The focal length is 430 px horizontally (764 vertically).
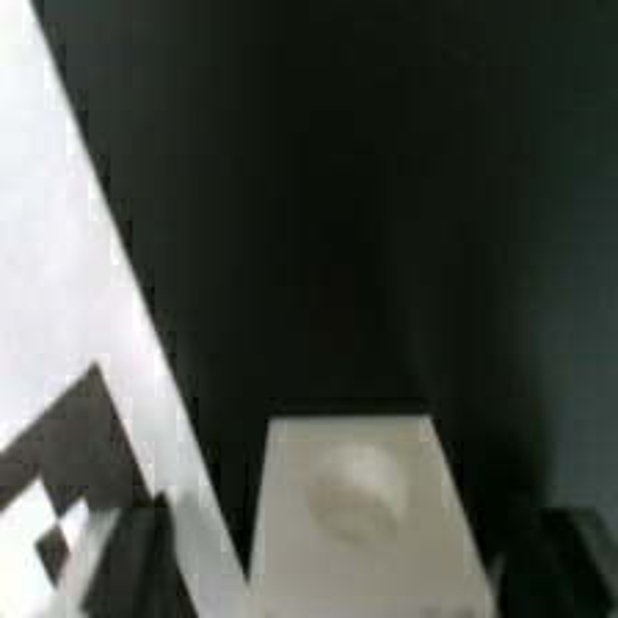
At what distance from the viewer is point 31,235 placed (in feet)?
0.254

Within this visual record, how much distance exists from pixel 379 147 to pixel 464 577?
4.1 centimetres

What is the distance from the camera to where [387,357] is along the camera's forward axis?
0.081 m

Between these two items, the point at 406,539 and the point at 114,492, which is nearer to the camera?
the point at 406,539

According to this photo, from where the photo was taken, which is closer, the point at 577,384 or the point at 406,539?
the point at 406,539

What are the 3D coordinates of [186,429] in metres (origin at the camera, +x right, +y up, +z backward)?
(-0.024, -0.013, -0.083)

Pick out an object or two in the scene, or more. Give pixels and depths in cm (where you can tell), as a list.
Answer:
- round dimple (351, 497)
- marker board (70, 304): 8.0 cm

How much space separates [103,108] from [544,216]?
0.077 metres

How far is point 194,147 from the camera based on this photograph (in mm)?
75

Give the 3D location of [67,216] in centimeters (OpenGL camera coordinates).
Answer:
(-4.3, 0.9, -7.7)

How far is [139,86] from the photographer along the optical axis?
0.242 ft

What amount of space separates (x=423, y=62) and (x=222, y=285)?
0.135 ft

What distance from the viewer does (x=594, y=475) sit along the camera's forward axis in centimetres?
8.5

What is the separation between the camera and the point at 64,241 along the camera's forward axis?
0.078 m

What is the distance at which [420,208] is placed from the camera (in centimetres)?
7.7

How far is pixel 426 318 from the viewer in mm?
80

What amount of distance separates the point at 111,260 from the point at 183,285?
1.3 centimetres
